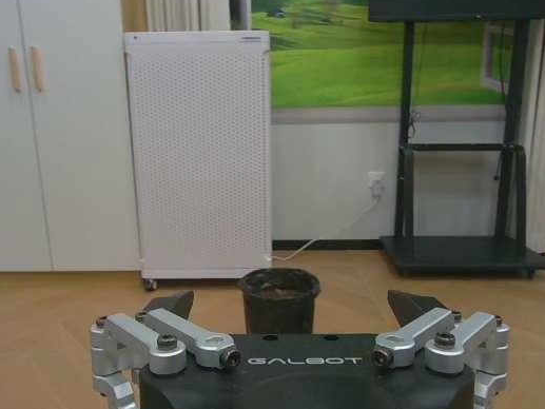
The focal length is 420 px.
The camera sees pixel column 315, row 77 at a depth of 210 cm.
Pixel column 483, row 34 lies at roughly 204 cm from the camera.
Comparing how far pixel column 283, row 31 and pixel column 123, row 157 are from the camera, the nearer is pixel column 123, row 157.
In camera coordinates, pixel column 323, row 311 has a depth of 159 cm.
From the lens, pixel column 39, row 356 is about 131 cm away.
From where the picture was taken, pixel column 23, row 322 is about 152 cm away.
